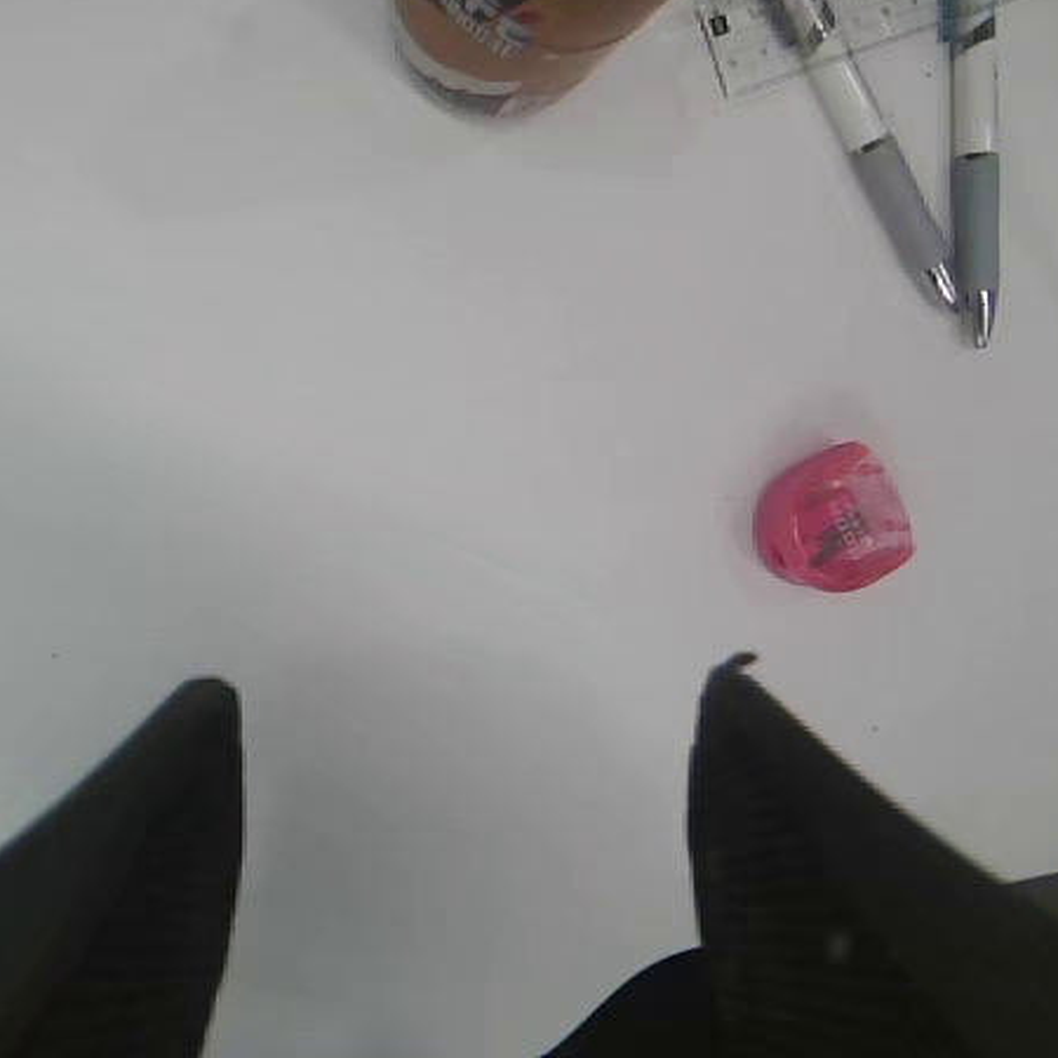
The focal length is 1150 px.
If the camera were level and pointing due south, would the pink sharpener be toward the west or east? West
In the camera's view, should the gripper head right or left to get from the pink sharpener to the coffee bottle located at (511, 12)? Left
